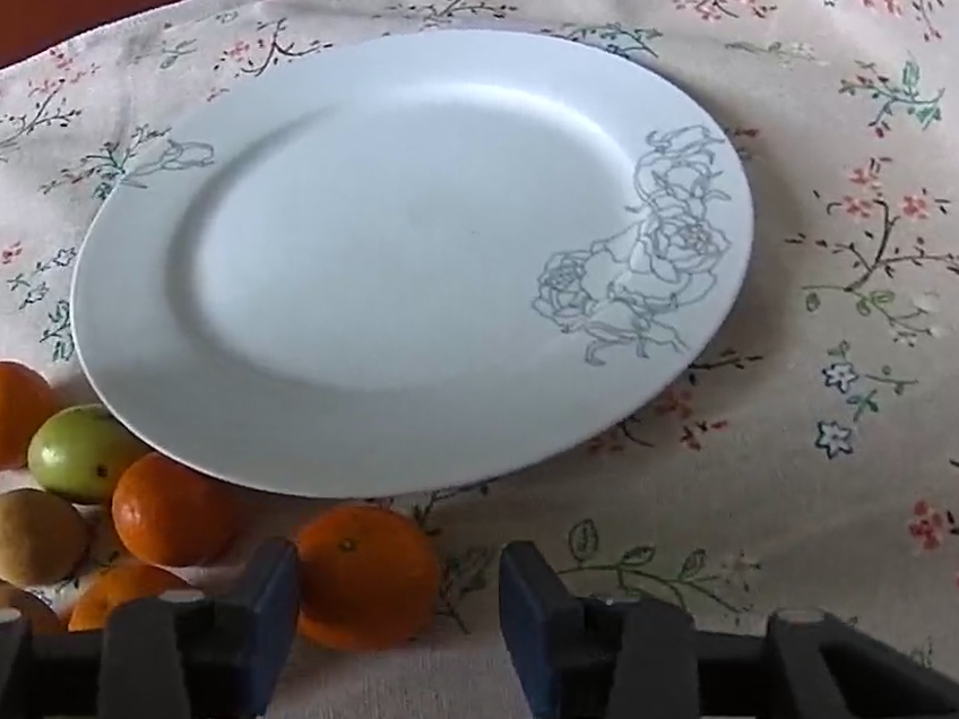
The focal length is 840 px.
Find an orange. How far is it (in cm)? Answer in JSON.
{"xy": [366, 559], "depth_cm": 14.3}
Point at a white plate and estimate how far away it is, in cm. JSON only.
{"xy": [405, 262], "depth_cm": 24.4}
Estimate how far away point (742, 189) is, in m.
0.22
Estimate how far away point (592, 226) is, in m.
0.24
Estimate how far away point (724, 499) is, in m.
0.18
